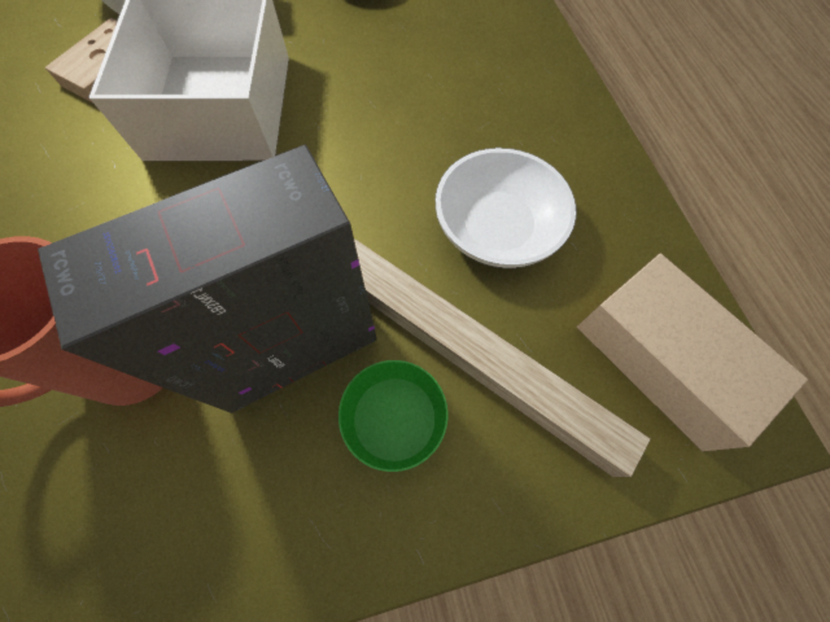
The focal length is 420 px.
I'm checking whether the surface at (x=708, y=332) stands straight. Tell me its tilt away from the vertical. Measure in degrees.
90°
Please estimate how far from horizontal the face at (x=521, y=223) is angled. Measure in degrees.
0°
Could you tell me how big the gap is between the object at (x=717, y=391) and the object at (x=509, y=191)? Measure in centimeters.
4.9 cm
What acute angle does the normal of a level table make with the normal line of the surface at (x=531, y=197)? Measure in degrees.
28°
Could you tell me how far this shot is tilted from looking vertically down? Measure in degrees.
22°
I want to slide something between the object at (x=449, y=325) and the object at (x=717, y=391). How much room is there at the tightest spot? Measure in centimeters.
3.1 cm
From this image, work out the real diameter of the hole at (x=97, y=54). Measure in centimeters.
1.5 cm
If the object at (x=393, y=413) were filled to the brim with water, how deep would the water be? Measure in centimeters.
2.4 cm
